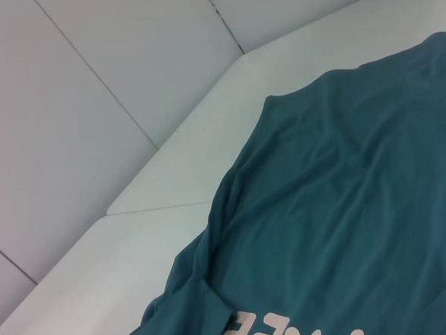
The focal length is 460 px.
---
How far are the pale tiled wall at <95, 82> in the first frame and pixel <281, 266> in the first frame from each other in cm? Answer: Roughly 69.9 cm.
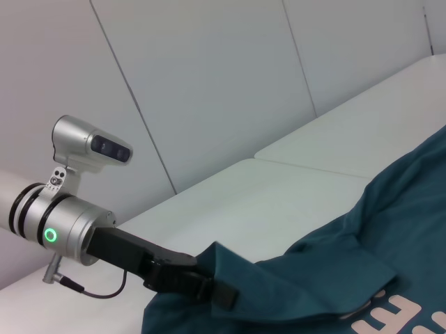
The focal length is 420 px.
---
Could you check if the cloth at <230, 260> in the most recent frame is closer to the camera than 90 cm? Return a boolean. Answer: True
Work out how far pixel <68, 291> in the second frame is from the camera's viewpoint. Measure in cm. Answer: 63.2 cm.
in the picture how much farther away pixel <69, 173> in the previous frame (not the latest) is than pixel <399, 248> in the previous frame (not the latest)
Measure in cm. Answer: I'd say 57.1 cm.
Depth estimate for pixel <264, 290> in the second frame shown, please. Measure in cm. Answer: 40.5 cm or so.
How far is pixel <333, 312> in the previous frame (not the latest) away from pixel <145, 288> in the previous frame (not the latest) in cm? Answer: It comes to 30.1 cm.
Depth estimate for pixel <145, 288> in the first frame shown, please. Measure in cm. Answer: I'd say 60.0 cm.
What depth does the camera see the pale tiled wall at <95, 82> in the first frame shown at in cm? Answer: The pale tiled wall at <95, 82> in the first frame shown sits about 100.2 cm away.
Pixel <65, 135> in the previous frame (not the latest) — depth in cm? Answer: The camera is 95.0 cm from pixel <65, 135> in the previous frame (not the latest).
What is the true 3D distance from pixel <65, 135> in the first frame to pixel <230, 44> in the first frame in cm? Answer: Roughly 52.8 cm.
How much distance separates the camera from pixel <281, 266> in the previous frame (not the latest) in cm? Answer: It's about 45.4 cm away.
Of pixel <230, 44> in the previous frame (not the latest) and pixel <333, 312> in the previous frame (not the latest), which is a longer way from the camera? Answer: Pixel <230, 44> in the previous frame (not the latest) is more distant.
